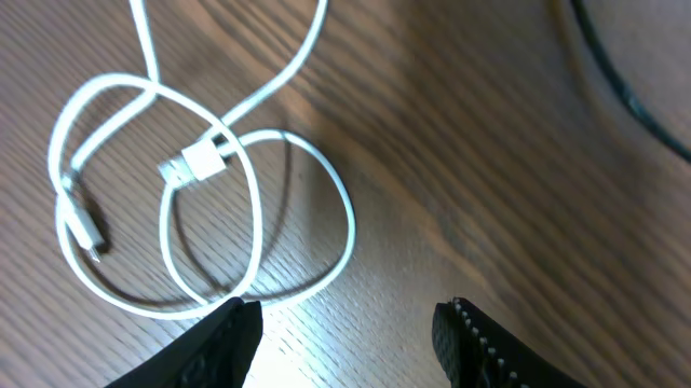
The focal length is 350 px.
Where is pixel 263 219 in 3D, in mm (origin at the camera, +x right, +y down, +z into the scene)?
(-39, 12, 163)

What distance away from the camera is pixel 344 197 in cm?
16.4

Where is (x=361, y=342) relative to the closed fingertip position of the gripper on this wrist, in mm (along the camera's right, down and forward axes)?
(7, 37, 71)

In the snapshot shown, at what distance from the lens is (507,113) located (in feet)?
0.551

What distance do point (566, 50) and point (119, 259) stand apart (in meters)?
0.234

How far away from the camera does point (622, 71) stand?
0.170 m

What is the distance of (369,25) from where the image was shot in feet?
0.539

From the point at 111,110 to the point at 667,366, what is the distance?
0.970 feet

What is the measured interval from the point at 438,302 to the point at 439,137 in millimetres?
79

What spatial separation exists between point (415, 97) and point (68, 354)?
201mm

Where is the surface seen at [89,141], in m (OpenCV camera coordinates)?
(-0.119, -0.024, 0.159)

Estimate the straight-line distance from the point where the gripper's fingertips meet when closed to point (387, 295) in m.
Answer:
0.075

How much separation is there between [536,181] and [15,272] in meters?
0.247

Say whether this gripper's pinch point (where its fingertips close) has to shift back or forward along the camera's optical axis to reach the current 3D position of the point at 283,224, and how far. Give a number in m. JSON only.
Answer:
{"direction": "forward", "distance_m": 0.068}

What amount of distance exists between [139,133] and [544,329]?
214mm

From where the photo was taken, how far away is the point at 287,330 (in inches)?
6.47

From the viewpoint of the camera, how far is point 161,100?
16.0 centimetres

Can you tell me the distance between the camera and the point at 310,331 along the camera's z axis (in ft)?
0.541

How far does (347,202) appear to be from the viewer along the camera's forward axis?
0.164 meters

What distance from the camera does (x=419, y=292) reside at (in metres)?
0.167

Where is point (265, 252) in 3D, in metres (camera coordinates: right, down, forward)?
(-0.039, 0.027, 0.163)

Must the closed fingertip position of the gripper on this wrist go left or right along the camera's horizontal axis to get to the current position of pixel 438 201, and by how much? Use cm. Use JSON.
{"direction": "right", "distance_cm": 4.4}
